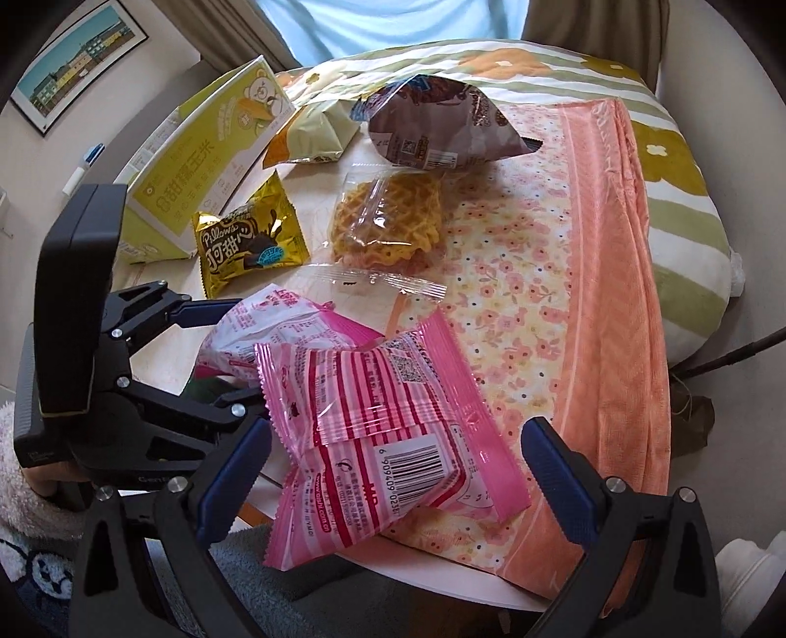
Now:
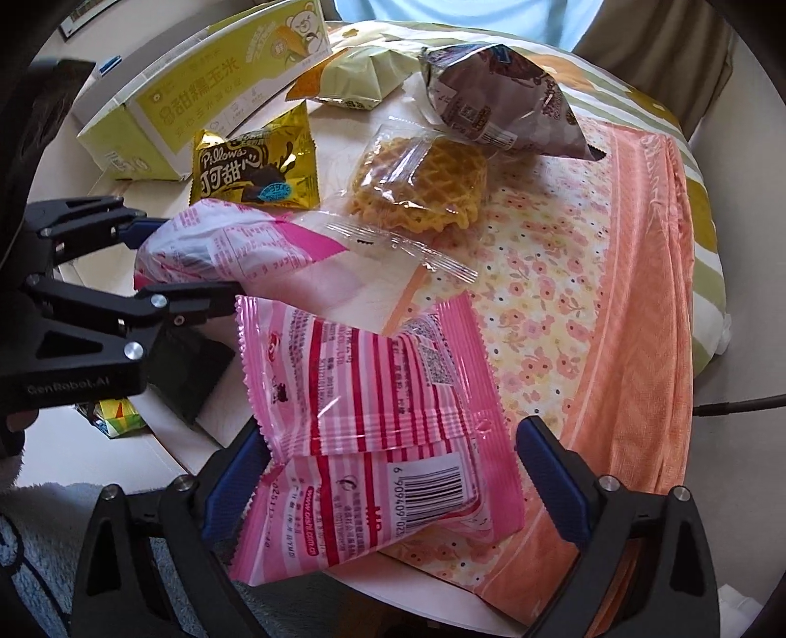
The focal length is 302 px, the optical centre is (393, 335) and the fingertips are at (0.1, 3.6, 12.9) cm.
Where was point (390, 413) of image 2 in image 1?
[369, 407]
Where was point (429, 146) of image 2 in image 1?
[387, 185]
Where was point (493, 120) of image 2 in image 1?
[432, 146]
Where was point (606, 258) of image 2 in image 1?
[571, 239]
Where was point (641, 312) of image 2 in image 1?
[609, 283]
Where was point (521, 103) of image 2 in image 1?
[452, 122]
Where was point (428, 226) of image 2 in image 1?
[398, 257]
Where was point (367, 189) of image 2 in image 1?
[342, 237]
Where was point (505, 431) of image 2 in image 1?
[490, 417]
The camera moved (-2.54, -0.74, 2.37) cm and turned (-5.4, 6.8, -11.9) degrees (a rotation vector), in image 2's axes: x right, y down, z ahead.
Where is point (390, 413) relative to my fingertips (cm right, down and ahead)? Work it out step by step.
Match in image 1: (369, 407)
Lens distortion: small
Without the rotation = (369, 407) rotated by (5.4, -6.8, 11.9) degrees = (322, 369)
Disparity in x = 322 - 390 = -68 px
Pixels from centre = 322 - 393 = -71 px
Depth = (focal length × move right - pixels from centre × move ahead) / disparity = (302 × (-2.54) - (-71) × 2.37) / (-68) = (-767.08 - (-168.27)) / (-68) = -598.81 / (-68) = 8.8 cm
Right of the camera = (x - centre x) × depth / focal length = (390 - 393) × 8.8 / 302 = -0.1 cm
Down from the camera = (y - centre y) × depth / focal length = (413 - 335) × 8.8 / 302 = 2.3 cm
Offset = (right, down, depth) - fingertips = (-0.1, 2.3, 8.8) - (0.1, 3.6, 12.9) = (-0.2, -1.3, -4.1) cm
Between the fingers? no
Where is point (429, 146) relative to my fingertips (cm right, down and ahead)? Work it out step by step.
Match in image 1: (387, 185)
Lens distortion: too large to triangulate
Estimated depth ≈ 16.1 cm
Right of the camera ≈ 2.2 cm
Down from the camera ≈ -11.8 cm
Offset = (right, down, depth) - fingertips = (2.2, -11.8, 16.1) - (0.1, 3.6, 12.9) = (2.1, -15.4, 3.2) cm
Between the fingers? no
